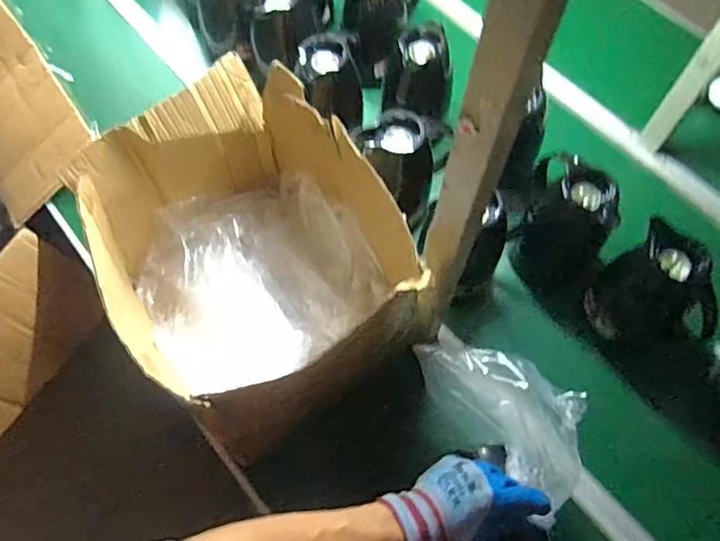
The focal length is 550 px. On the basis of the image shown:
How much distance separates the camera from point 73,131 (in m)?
0.912

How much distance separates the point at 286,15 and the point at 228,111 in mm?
277

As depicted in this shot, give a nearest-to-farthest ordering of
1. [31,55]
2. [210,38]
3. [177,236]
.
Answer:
[177,236], [31,55], [210,38]

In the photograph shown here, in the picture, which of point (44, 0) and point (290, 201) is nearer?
point (290, 201)

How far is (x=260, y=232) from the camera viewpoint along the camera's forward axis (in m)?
0.842

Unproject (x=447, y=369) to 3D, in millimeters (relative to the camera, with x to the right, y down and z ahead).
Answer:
(108, 121, 677)

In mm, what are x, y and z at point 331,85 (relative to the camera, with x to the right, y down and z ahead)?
(-43, -283, 847)

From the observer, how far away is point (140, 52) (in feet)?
3.652

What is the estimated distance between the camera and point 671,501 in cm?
81.1

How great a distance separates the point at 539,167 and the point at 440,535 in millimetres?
569

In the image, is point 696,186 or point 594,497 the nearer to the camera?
point 594,497

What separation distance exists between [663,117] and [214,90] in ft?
2.434

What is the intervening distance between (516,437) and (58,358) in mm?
858

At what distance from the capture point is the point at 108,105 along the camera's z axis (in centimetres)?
109.7

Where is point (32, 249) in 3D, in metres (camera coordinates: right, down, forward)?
(-0.568, -0.036, 0.959)

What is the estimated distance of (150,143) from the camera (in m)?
0.697

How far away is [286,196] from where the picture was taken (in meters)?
0.882

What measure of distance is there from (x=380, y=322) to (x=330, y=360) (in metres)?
0.080

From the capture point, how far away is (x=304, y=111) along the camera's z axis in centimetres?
68.5

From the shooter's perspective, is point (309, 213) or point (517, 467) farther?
point (309, 213)

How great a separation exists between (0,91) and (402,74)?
0.689 m

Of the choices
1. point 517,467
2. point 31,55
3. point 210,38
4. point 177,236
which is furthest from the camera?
point 210,38

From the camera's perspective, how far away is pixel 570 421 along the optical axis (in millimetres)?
667
